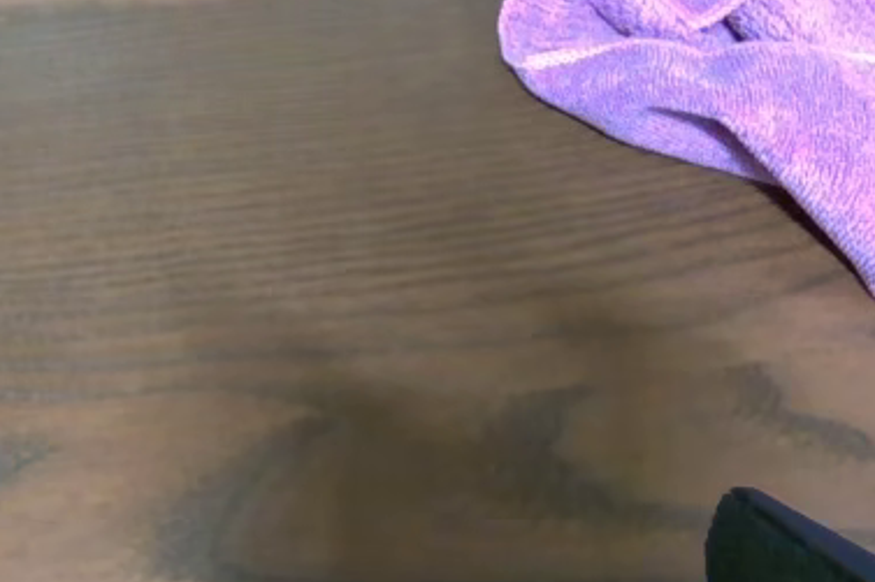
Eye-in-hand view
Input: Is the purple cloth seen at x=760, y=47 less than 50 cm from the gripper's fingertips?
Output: Yes
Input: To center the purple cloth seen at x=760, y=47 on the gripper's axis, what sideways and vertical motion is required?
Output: 13.4 cm right, 3.5 cm up
